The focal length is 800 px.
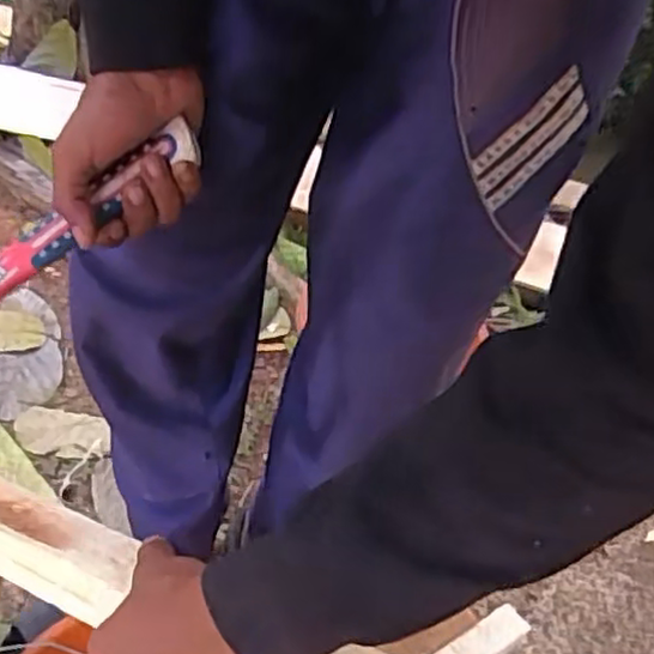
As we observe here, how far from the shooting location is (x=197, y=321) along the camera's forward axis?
0.626m

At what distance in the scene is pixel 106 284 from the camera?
0.585 meters

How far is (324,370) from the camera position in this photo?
0.637m

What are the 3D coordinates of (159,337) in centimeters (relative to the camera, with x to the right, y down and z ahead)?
(-13.1, 0.8, 61.7)

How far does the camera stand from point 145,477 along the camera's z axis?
2.398ft

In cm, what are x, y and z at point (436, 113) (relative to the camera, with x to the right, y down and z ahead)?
(6.0, -12.5, 52.5)

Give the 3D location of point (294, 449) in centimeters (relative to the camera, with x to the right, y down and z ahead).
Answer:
(-3.1, 11.3, 73.0)

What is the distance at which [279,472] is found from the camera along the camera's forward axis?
0.765m

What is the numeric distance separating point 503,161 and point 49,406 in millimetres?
744

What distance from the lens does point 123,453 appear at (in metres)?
0.736

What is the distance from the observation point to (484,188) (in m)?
0.542

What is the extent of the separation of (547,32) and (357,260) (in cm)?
17.1

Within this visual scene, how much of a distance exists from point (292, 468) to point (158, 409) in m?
0.141

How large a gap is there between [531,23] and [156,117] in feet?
0.704

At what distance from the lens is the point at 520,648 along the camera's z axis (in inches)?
37.56

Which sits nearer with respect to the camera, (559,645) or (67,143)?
(67,143)

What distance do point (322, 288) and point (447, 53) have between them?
189 millimetres

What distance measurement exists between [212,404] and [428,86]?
312 millimetres

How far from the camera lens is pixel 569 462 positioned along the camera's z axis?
0.297 metres
